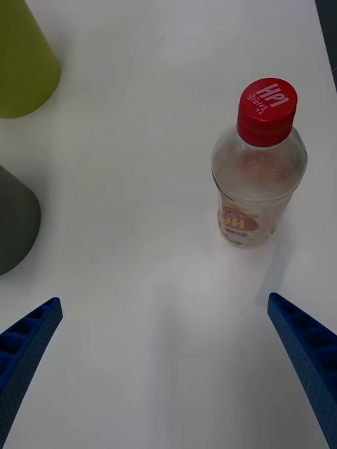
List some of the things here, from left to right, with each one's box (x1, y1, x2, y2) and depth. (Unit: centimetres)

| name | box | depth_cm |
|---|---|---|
| olive green cup | [0, 0, 60, 119] | 42.9 |
| plastic bottle with red cap | [212, 78, 308, 246] | 17.7 |

